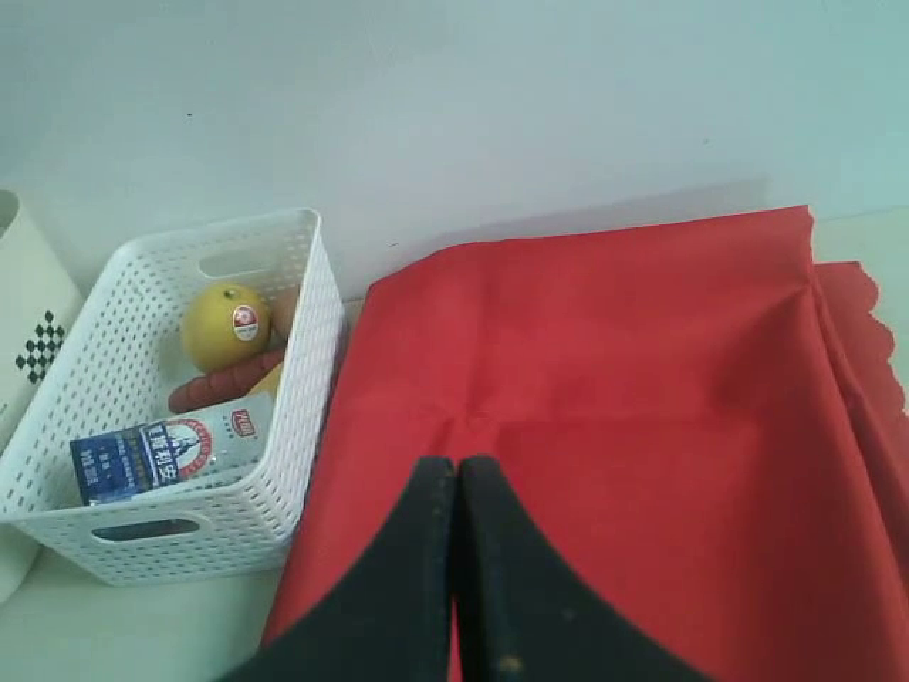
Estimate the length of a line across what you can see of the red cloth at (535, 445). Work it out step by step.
True size ≈ 28.1 cm
Edge pixels: (324, 445), (891, 445)
Size in pixels = 891 − 324 = 567 px
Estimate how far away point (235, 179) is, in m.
0.447
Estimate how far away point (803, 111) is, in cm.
41.3
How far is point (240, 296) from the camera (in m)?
0.455
